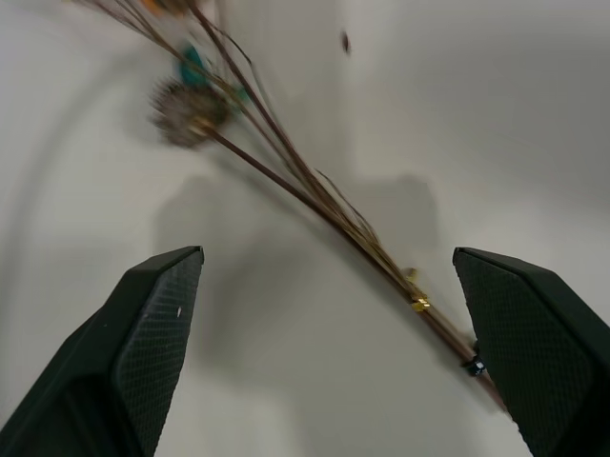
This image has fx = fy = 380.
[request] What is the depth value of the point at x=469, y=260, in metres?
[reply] around 0.10 m
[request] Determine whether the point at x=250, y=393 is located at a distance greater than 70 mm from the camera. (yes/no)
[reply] yes
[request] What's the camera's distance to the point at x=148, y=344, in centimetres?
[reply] around 7 cm
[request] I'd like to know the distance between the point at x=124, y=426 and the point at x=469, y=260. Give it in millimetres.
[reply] around 86 mm
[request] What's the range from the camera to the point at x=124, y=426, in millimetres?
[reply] around 61 mm
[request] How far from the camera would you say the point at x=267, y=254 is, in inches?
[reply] around 6 in
